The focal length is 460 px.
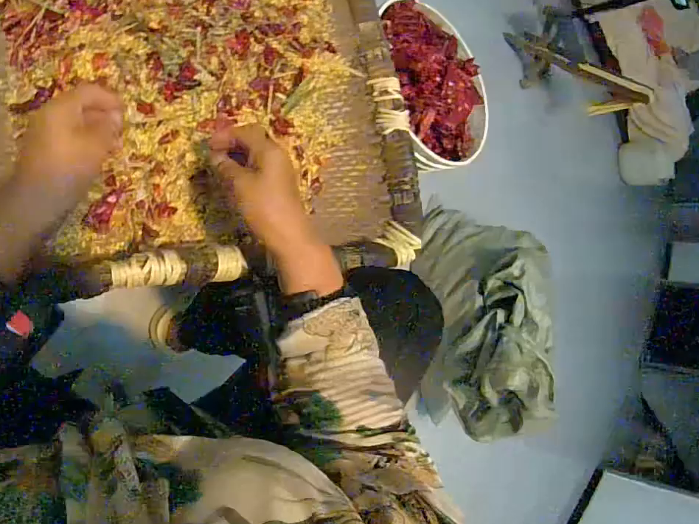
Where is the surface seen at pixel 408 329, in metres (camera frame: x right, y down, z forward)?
(0.069, 0.074, 0.509)

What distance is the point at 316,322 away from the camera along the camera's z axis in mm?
370

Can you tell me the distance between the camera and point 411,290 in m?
0.527

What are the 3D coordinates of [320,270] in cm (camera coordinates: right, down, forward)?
(-2.5, 0.7, 38.4)

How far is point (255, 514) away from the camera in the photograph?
19.3 cm

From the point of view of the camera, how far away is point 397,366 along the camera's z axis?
49.3cm

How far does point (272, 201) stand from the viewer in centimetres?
38.8

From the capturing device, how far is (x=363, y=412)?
0.356 metres

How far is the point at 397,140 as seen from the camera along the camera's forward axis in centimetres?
57.4

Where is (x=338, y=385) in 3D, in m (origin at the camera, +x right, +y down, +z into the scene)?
(-0.007, 0.098, 0.357)

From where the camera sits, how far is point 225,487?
0.670 feet

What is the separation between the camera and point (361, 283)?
0.514m
